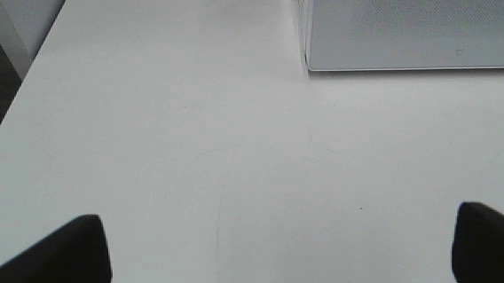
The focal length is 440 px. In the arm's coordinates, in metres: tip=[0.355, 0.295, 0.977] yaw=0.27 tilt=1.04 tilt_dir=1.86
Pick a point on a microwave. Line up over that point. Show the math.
Microwave: at (435, 8)
Going straight down, the gripper lands: below the image
Error right in the image ≈ 0.161 m
Error up in the image ≈ 0.352 m
Image right, in the arm's axes = (cos(yaw), sin(yaw)) = (cos(0.27), sin(0.27)) = (0.964, 0.267)
Image up, in the arm's axes = (-sin(yaw), cos(yaw)) = (-0.267, 0.964)
Move = error right × image right + error up × image up = 0.161 × (0.964, 0.267) + 0.352 × (-0.267, 0.964) = (0.061, 0.382) m
Goal = tip + move = (0.355, 0.295) + (0.061, 0.382) = (0.416, 0.677) m
Length of the move = √(0.061² + 0.382²) = 0.387 m
Already lined up (within 0.02 m)? 0.387 ≥ 0.02, so no
